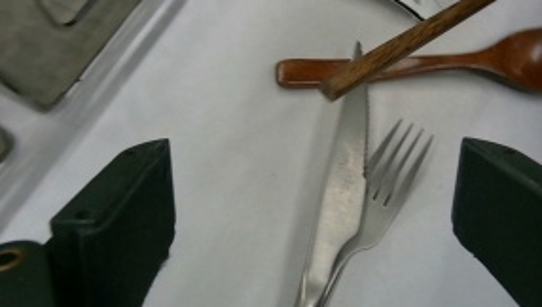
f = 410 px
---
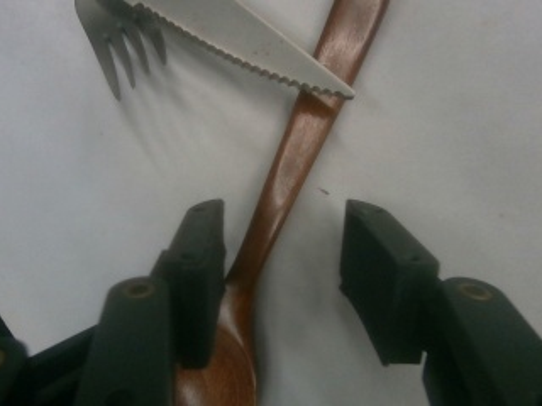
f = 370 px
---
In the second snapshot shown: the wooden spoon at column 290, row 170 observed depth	11 cm
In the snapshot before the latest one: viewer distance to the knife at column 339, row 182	19 cm
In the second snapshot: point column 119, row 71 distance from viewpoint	12 cm
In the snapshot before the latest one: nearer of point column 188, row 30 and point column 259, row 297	point column 259, row 297
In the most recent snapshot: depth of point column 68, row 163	12 cm
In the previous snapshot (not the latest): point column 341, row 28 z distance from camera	24 cm
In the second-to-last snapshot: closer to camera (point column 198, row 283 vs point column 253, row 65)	point column 198, row 283
